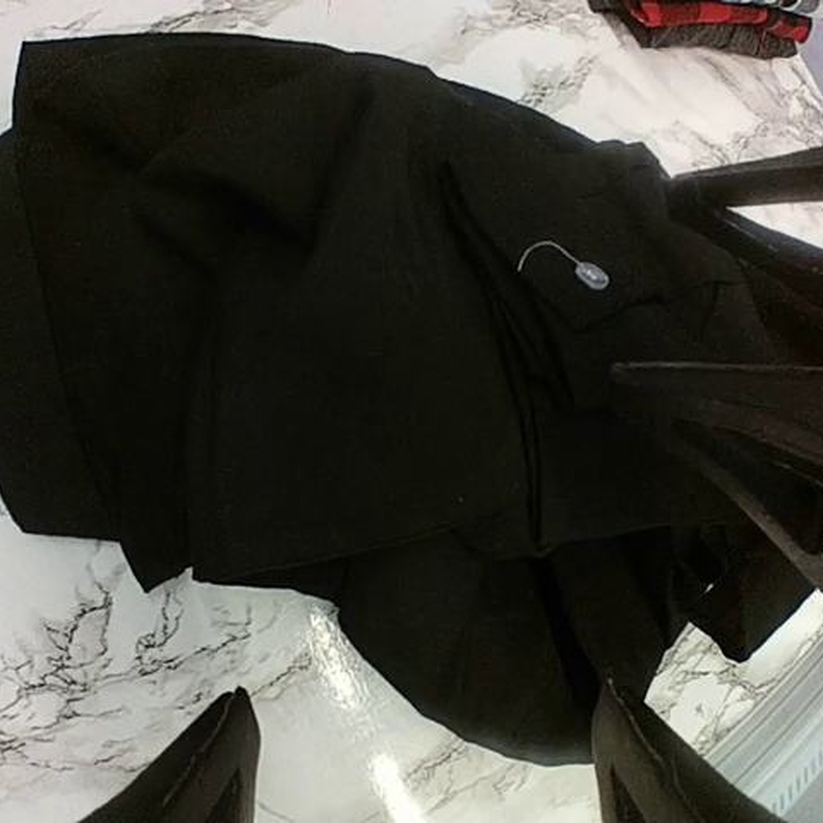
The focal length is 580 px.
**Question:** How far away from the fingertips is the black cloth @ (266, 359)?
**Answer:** 106 millimeters

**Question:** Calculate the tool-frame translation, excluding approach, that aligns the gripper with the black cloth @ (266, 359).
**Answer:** 44 millimeters left, 38 millimeters up

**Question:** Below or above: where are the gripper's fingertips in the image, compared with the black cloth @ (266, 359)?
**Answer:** below

